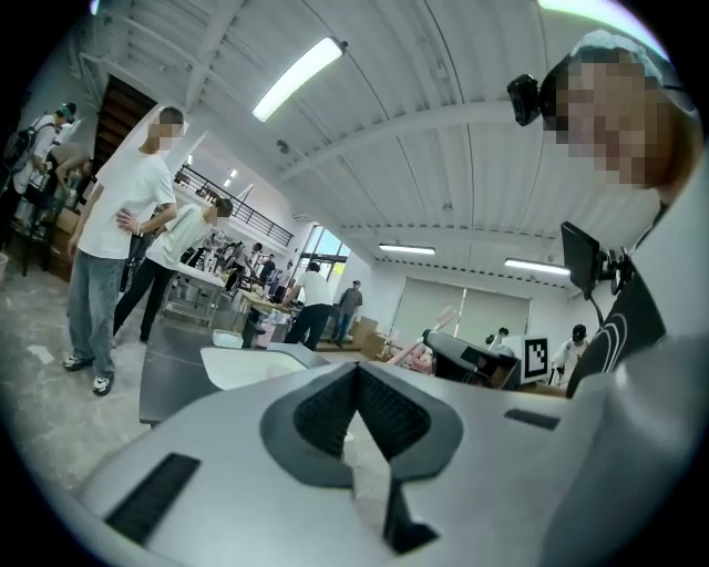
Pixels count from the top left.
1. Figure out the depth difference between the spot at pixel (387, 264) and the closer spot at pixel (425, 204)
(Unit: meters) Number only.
2.64
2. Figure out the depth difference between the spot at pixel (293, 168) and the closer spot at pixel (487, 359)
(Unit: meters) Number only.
1.89
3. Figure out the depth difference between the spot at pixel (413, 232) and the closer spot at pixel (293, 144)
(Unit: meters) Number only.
1.03
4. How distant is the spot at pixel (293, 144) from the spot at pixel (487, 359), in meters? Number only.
2.72
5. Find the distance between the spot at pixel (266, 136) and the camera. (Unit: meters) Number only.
1.70
